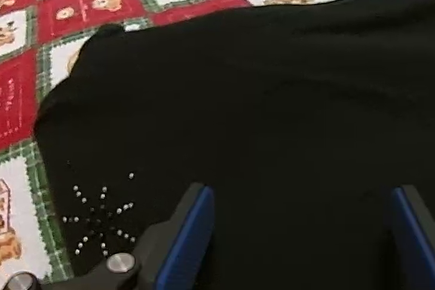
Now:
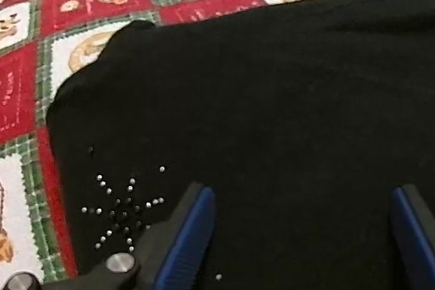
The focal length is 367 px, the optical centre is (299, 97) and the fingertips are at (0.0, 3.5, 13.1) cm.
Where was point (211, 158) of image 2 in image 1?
[204, 153]
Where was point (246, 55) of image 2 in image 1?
[235, 58]
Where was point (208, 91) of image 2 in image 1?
[201, 92]
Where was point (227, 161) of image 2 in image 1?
[222, 161]
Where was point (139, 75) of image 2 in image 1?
[127, 81]
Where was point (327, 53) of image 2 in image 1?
[310, 55]
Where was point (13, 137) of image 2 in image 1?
[17, 140]
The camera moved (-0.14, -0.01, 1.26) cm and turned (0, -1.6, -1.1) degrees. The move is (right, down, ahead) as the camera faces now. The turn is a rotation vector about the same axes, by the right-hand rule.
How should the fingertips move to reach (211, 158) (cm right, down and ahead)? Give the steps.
In image 1: (204, 153)
Lens distortion: small
Corrected for the turn = (204, 153) rotated by (0, 1.6, 1.1) degrees = (214, 151)
Shift in y = 151 - 158 = -7 px, too small to triangulate
Depth ≈ 13.4 cm
Right of the camera = (x - centre x) * depth / focal length = (211 - 299) * 13.4 / 367 = -3.2 cm
Down from the camera = (y - centre y) * depth / focal length = (158 - 97) * 13.4 / 367 = 2.2 cm
Offset = (right, down, depth) - fingertips = (-3.2, 2.2, 13.4) - (0.0, 3.5, 13.1) = (-3.2, -1.3, 0.3) cm
Would closing now pinch that exact spot? maybe
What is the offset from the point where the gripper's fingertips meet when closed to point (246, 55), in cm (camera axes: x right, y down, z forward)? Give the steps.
In image 1: (235, 58)
Lens distortion: small
Corrected for the turn = (235, 58) rotated by (0, 1.6, 1.1) degrees = (246, 57)
Shift in y = 57 - 55 = 2 px, too small to triangulate
Depth ≈ 16.5 cm
Right of the camera = (x - centre x) * depth / focal length = (246 - 299) * 16.5 / 367 = -2.4 cm
Down from the camera = (y - centre y) * depth / focal length = (55 - 97) * 16.5 / 367 = -1.9 cm
Offset = (right, down, depth) - fingertips = (-2.4, -1.9, 16.5) - (0.0, 3.5, 13.1) = (-2.4, -5.4, 3.4) cm
Would closing now pinch that exact spot? no
